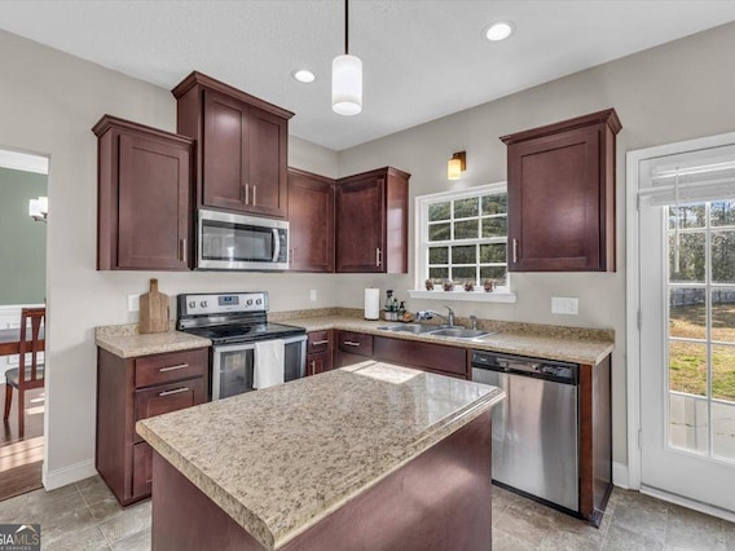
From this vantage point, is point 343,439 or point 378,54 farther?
point 378,54

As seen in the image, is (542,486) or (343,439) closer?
(343,439)

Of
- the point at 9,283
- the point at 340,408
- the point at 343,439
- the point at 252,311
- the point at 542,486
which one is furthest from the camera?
the point at 9,283

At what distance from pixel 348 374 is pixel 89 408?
212 cm

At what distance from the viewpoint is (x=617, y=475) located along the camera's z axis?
8.10 feet

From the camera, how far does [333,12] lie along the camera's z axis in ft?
6.91

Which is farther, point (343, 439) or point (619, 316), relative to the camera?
point (619, 316)

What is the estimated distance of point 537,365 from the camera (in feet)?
7.37

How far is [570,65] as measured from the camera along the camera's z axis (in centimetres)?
258

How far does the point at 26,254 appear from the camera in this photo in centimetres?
487

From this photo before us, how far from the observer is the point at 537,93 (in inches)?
113

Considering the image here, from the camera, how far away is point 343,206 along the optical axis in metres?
3.79

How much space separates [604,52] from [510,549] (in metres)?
2.96

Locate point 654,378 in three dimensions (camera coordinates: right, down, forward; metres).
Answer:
(1.81, 0.65, 2.39)

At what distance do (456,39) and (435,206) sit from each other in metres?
1.54

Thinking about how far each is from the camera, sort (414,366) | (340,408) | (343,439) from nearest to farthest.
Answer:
(343,439) → (340,408) → (414,366)

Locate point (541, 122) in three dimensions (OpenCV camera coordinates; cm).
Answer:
(130, -114, 284)

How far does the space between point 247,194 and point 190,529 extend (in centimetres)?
242

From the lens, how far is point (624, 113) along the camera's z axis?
97.5 inches

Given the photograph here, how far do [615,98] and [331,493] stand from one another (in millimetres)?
2940

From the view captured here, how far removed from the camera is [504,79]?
2.77 m

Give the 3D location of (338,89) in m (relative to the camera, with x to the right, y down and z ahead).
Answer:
(-0.11, -0.72, 1.48)

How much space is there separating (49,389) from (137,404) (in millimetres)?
748
